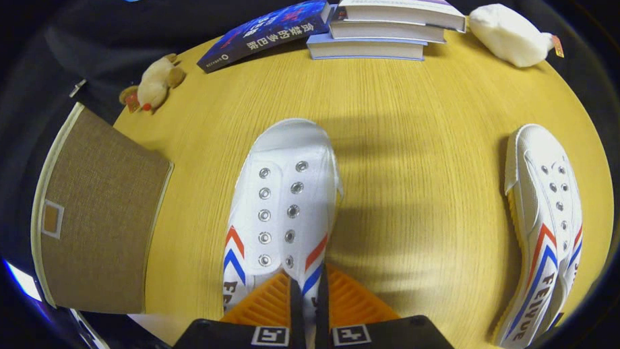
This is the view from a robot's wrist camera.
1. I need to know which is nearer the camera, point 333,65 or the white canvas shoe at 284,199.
The white canvas shoe at 284,199
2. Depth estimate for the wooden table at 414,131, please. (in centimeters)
Roughly 19.9 cm
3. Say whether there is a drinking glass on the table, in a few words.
No, there isn't one.
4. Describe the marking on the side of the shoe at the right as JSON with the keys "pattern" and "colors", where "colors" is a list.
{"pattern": "stripes", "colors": ["red", "blue"]}
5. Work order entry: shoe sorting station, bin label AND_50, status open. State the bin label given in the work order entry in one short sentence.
The bin label is AND_50.
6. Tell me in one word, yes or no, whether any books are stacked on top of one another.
Yes
